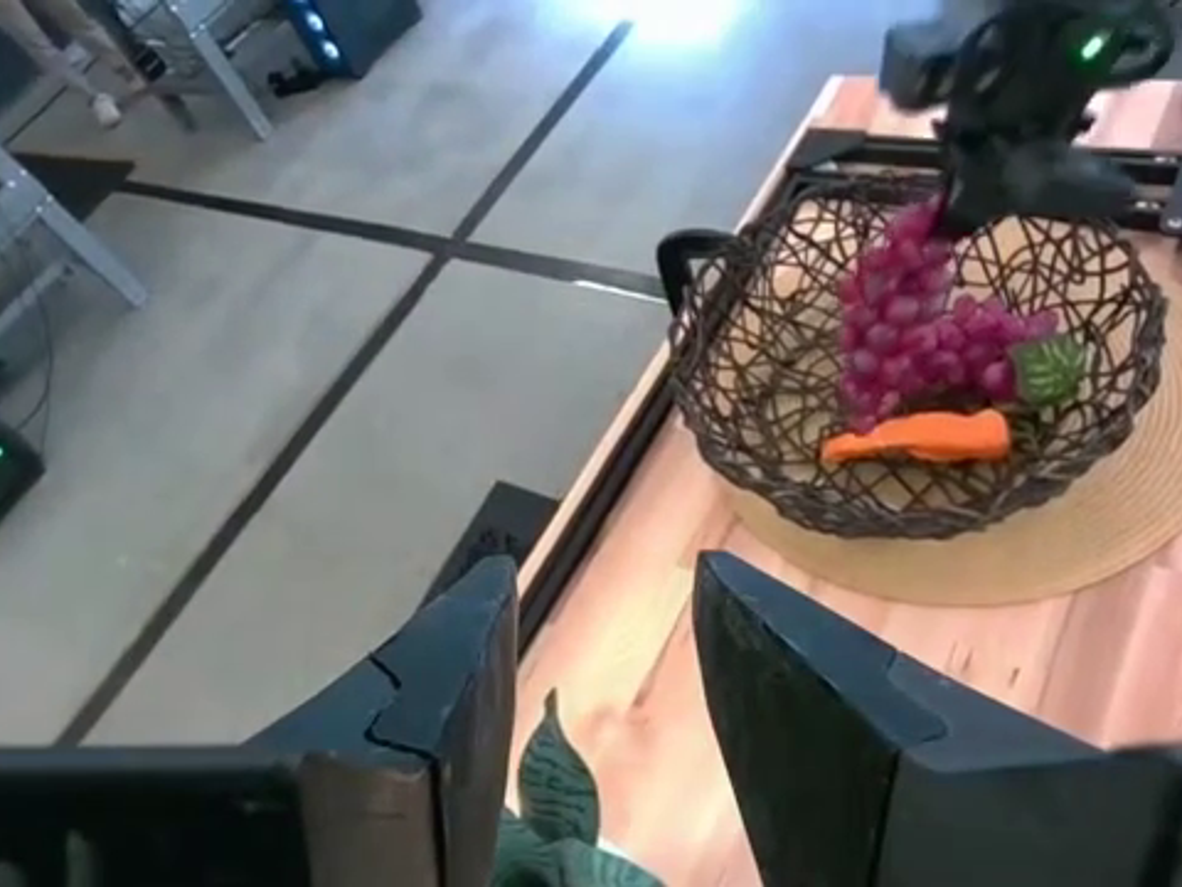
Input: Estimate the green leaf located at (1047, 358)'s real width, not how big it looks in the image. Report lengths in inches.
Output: 1.9in
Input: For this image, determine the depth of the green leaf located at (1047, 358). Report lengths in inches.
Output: Maybe 21.4in.
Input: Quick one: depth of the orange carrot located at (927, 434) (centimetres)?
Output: I'd say 56.4cm.
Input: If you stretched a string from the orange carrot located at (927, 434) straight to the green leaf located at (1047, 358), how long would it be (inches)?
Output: Looks like 3.6in.
